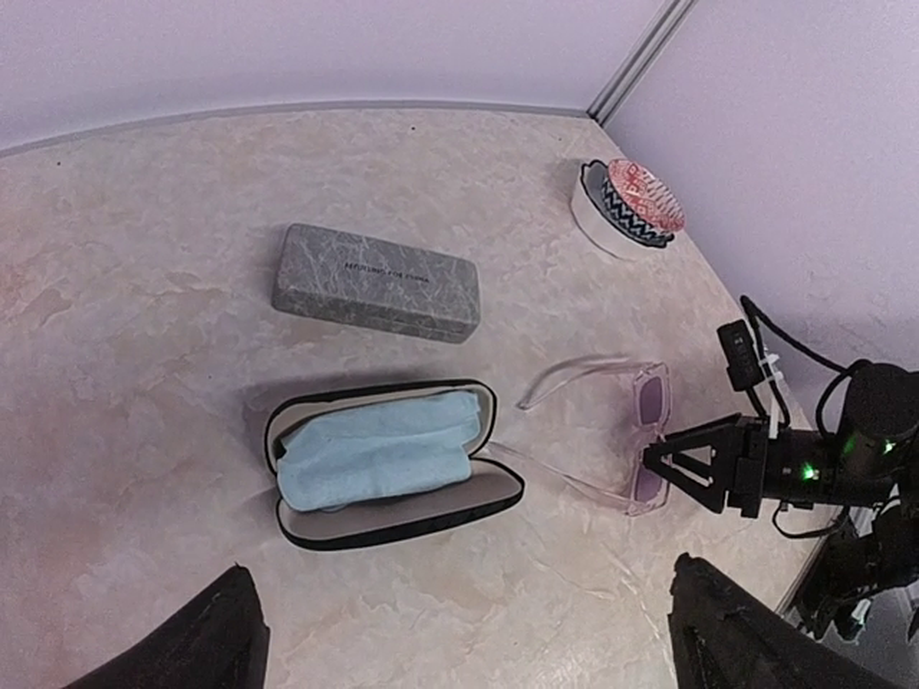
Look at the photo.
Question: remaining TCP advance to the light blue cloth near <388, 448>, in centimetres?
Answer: Roughly 20.9 centimetres

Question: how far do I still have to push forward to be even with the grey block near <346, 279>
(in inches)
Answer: Roughly 11.3 inches

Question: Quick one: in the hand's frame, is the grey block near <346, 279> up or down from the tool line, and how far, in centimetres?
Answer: Down by 3.0 centimetres

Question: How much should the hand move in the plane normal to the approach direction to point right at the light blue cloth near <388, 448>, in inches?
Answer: Left by 1.9 inches; down by 4.8 inches

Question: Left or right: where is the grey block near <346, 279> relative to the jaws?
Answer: Left

